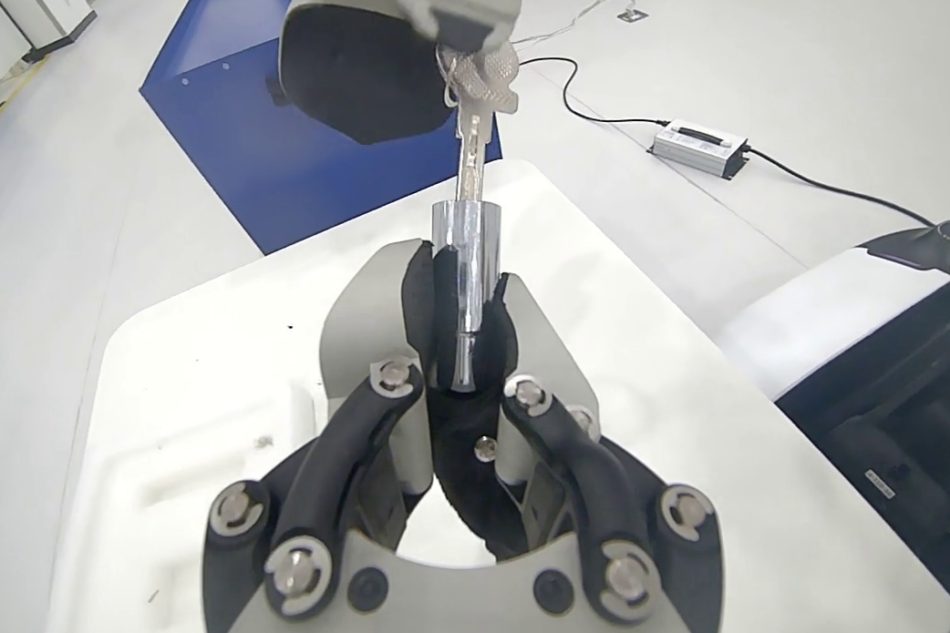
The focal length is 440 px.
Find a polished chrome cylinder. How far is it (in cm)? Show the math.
Pixel: (468, 227)
Opposite edges: (466, 200), (466, 392)
Apparent size = 392 - 200 = 192 px
Physical size: about 4.8 cm
Depth = focal length * physical size / apparent size = 440 * 4.8 / 192 = 11.0 cm
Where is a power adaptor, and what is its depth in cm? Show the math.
Pixel: (719, 154)
Opposite edges: (655, 137), (746, 160)
Apparent size = sqrt((746 - 655)^2 + (160 - 137)^2) = 94 px
Physical size: about 28.8 cm
Depth = focal length * physical size / apparent size = 440 * 28.8 / 94 = 134.8 cm
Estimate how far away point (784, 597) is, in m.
0.255
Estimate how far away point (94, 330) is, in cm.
145.7
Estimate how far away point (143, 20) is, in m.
4.398
